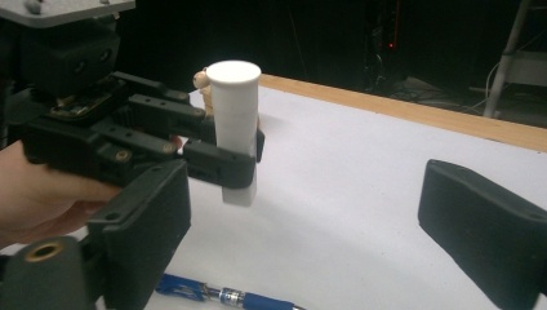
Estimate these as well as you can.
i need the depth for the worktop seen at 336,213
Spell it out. Two hundred eighty-three millimetres
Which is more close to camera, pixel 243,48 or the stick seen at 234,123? The stick seen at 234,123
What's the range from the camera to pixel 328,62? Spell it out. One thousand six hundred fifty-six millimetres
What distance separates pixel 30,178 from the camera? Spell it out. One hundred fifty-six millimetres
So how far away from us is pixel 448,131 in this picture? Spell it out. Three hundred seventy-six millimetres
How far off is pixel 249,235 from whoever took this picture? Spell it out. Two hundred seventy-four millimetres
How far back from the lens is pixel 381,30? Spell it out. One thousand eight hundred forty-nine millimetres
